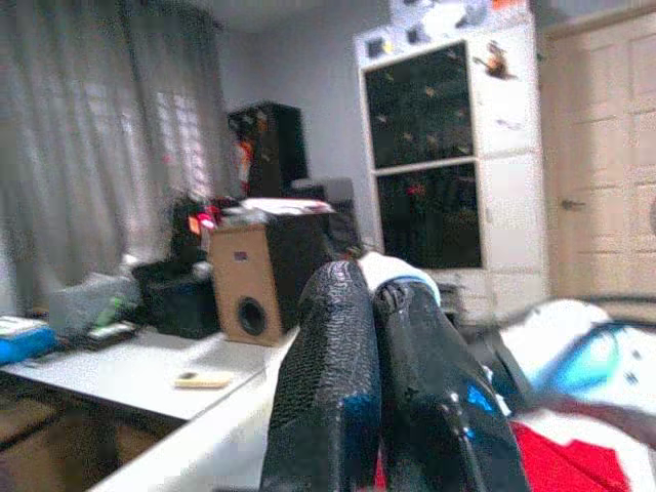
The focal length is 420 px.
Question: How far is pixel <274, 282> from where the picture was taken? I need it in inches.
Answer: Roughly 39.8 in

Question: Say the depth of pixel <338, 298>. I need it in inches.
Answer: Roughly 3.0 in

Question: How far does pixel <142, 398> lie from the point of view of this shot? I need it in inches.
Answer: Roughly 33.3 in

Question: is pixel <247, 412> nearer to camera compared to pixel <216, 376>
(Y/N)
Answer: Y

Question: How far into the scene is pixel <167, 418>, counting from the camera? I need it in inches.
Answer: Roughly 30.7 in

